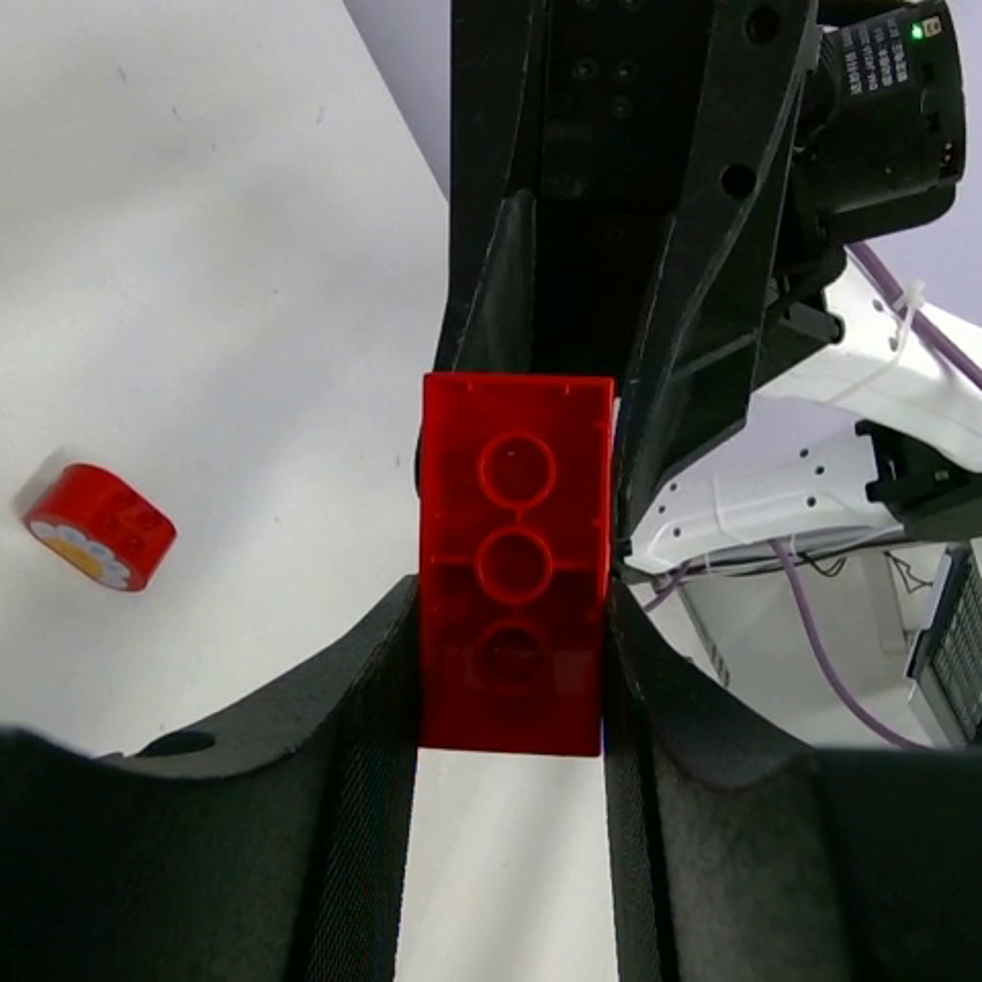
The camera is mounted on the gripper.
what is distance of the red lego at (514, 444) to the camera
No need to be exact.
Looks like 5 in.
Is the breadth of the red lego at (514, 444) smaller than 0.6 in?
no
